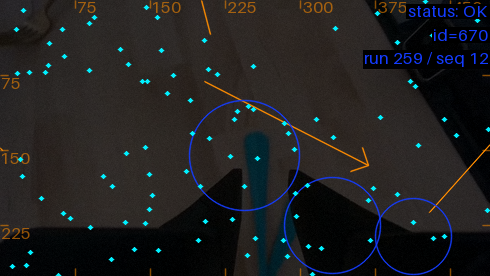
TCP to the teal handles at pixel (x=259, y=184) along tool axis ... 6.6 cm
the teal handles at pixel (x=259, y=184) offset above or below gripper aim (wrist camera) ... down by 3.9 cm
